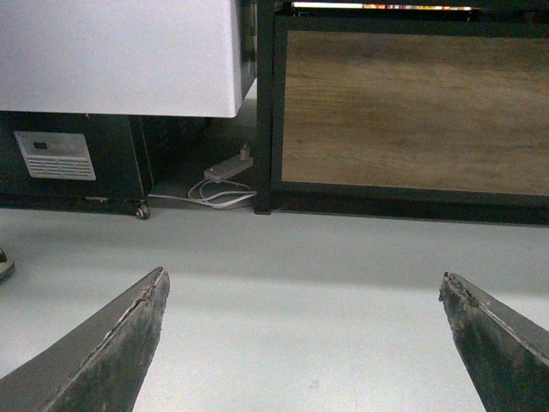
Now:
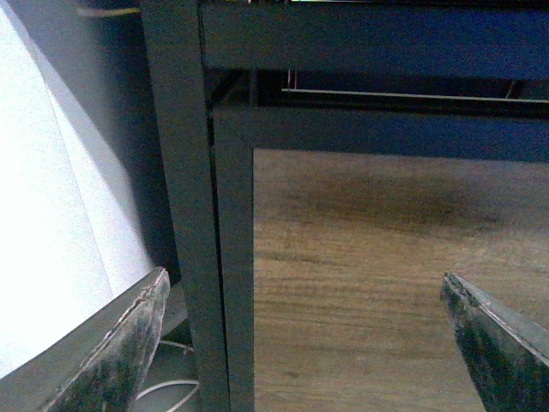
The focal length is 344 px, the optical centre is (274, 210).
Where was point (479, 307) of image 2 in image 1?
on the gripper
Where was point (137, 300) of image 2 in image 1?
on the gripper
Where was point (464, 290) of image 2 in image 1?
on the gripper
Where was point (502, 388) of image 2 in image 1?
on the gripper
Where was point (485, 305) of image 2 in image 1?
on the gripper
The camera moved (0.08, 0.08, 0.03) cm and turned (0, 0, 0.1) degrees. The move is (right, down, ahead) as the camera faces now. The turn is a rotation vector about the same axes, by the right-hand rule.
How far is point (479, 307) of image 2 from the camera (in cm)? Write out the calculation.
Match in image 1: it moves with the camera, so can't triangulate
Estimated depth ≈ 8.3 cm
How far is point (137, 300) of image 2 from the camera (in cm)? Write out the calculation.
Match in image 1: it moves with the camera, so can't triangulate
Estimated depth ≈ 8.2 cm
